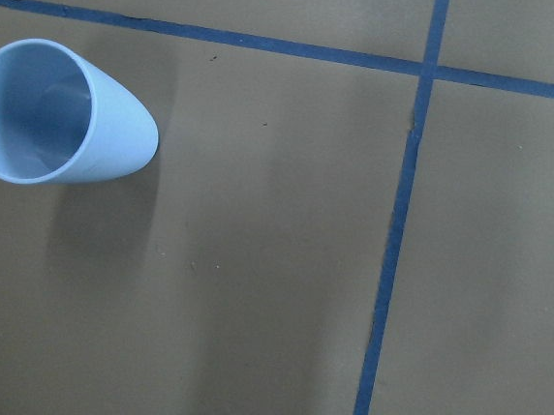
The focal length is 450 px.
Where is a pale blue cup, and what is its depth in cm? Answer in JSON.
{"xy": [72, 127], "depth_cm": 32.1}
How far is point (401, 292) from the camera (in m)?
0.315
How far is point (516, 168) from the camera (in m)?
0.311
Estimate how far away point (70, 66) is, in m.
0.274
